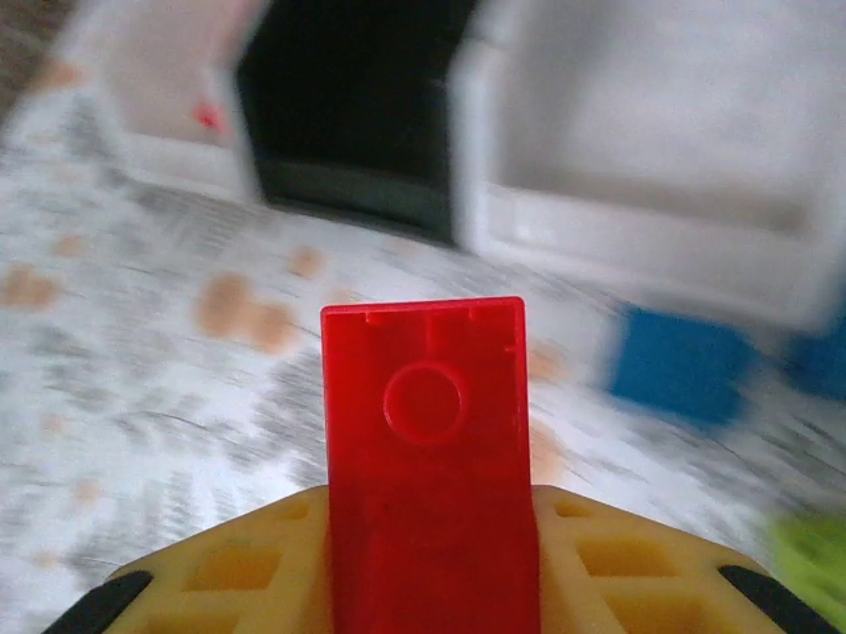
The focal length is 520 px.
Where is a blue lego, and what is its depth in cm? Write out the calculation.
Location: (682, 366)
Edge pixels: (671, 413), (694, 319)
Size in pixels = √((694 - 671)² + (413 - 319)²) = 97 px
Actual size ≈ 3.1 cm
Distance = focal length × actual size / size in pixels = 520 × 3.1 / 97 = 16.6 cm
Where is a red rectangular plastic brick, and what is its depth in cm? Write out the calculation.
Location: (432, 527)
Edge pixels: (329, 473), (527, 465)
Size in pixels = √((527 - 329)² + (473 - 465)²) = 198 px
Actual size ≈ 3.0 cm
Distance = focal length × actual size / size in pixels = 520 × 3.0 / 198 = 7.9 cm
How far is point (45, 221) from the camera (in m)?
0.397
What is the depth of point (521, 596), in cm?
7.7
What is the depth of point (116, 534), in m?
0.271
